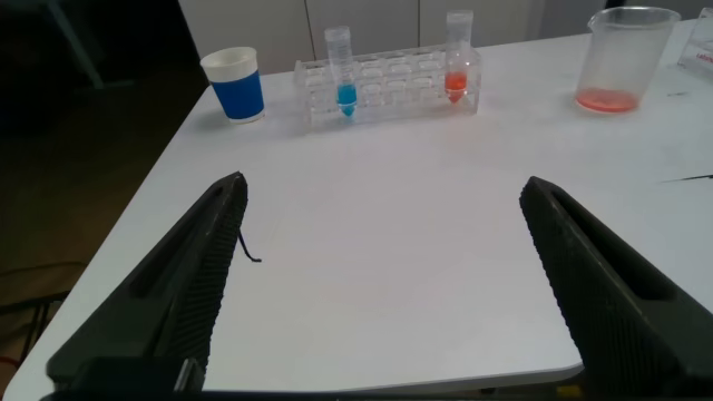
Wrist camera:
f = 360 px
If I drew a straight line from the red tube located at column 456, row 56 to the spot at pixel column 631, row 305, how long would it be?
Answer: 43.6 cm
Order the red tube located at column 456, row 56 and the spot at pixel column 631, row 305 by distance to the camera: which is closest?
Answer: The spot at pixel column 631, row 305
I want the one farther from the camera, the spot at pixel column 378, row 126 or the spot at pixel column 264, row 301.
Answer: The spot at pixel column 378, row 126
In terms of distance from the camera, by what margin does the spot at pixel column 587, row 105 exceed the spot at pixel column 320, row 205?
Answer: 8.0 cm
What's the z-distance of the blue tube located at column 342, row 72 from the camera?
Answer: 46.6 cm
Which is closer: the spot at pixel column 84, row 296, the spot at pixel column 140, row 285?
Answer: The spot at pixel column 140, row 285
